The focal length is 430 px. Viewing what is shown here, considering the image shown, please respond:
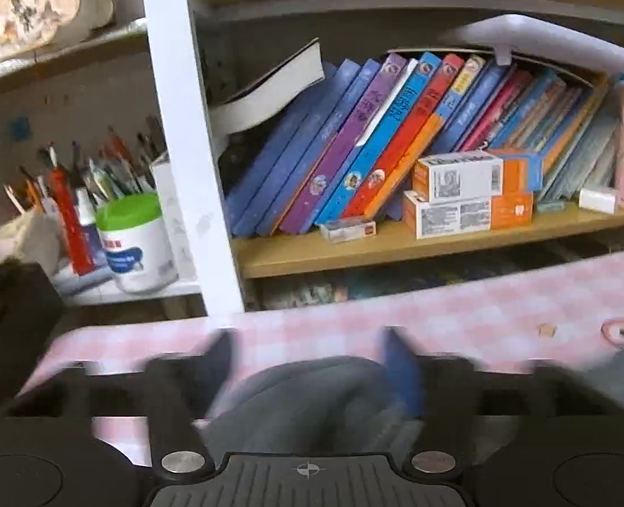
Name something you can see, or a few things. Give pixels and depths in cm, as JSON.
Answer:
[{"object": "pink checked tablecloth", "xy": [366, 314], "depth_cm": 39.5}, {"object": "pen pot", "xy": [135, 242], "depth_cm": 44.8}, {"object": "bookshelf", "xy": [424, 247], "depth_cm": 43.1}]

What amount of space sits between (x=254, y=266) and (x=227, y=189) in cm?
9.9

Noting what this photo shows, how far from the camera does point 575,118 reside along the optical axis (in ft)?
1.440

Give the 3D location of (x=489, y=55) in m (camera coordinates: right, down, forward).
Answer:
(0.208, -0.227, 0.428)

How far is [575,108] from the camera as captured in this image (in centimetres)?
43.9

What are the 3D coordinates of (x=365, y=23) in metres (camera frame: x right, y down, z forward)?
(0.064, -0.273, 0.455)

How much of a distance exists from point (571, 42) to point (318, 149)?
292 mm

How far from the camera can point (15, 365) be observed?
0.329 meters

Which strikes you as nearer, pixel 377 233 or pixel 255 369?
pixel 255 369

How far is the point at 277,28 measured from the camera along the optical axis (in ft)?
1.569

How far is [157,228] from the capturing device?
45.6cm

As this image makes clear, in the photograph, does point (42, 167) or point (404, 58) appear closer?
point (404, 58)

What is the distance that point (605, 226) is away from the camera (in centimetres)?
43.7

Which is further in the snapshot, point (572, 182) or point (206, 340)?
point (572, 182)

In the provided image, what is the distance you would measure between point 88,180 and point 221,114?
259 mm

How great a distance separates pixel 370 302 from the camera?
0.413 m

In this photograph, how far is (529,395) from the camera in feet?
0.252

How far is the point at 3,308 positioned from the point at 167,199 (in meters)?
0.217
